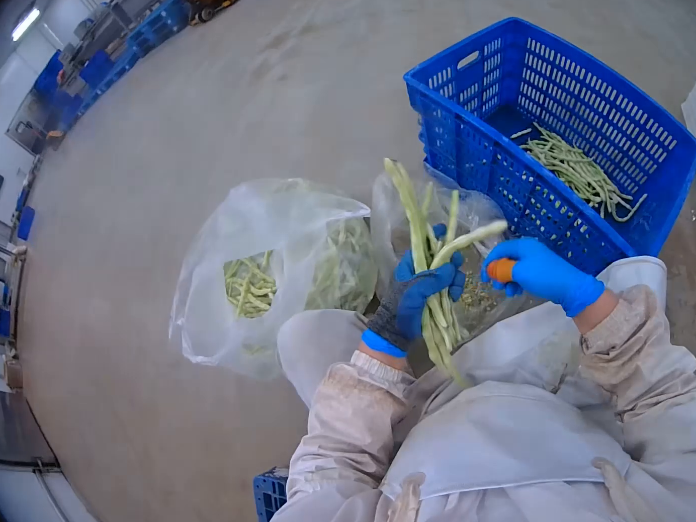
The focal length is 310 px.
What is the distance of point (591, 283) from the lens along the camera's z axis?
0.249m

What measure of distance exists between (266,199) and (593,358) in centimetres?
68.7

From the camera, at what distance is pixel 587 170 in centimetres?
77.3

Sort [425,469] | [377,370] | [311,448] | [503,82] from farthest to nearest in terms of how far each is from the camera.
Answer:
[503,82] → [377,370] → [311,448] → [425,469]

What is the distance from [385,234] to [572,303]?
51.3cm

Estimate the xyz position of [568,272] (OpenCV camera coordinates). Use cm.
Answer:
(23.1, 1.3, 26.7)

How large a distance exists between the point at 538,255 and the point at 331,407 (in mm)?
301

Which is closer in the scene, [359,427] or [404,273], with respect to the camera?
[359,427]

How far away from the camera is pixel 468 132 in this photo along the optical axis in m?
0.608

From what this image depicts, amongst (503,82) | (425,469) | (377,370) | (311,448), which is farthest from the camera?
(503,82)

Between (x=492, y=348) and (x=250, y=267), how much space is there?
633 mm

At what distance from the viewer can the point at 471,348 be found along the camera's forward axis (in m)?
0.603

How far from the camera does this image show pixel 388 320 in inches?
14.33

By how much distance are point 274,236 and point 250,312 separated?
0.746 ft

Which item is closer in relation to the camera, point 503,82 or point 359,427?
point 359,427

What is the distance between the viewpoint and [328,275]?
0.683 m

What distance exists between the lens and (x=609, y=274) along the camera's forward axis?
14.67 inches

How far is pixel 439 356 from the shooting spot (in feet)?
1.282

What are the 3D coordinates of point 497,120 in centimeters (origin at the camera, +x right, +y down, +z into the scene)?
(53.9, -53.4, 97.6)

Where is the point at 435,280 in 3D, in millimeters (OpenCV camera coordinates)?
(102, 23, 353)

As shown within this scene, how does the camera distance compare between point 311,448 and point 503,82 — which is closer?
point 311,448

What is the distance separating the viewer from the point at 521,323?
1.819ft

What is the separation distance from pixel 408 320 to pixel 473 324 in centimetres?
47.4
